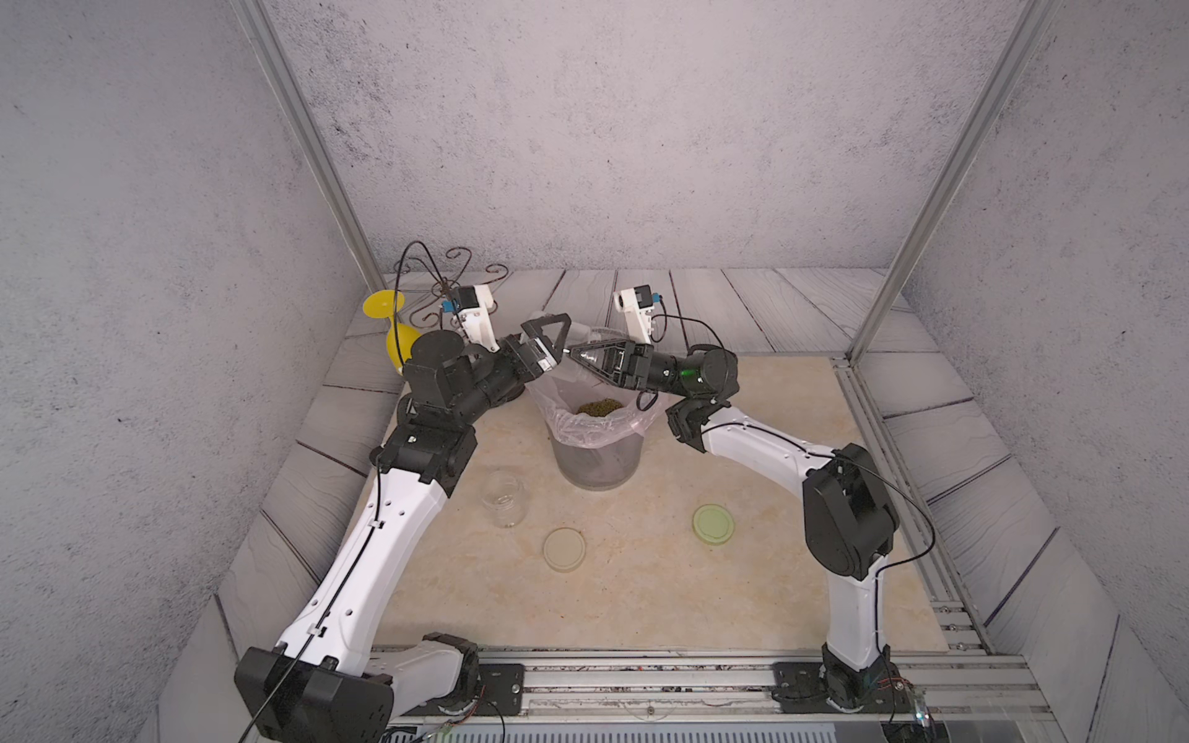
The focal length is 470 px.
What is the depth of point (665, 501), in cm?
96.7
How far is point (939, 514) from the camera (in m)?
0.97
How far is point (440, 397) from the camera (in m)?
0.49
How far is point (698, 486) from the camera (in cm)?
98.9
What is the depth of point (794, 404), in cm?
114.4
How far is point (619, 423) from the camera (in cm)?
76.5
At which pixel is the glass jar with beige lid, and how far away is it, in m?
(506, 504), 0.867 m
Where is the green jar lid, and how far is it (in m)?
(711, 522), 0.926 m
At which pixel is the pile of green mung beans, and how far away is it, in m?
(607, 405), 1.028 m
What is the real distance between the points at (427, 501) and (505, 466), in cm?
56.4
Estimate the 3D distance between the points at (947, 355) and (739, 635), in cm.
68.6
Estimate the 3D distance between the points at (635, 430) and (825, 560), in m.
0.35
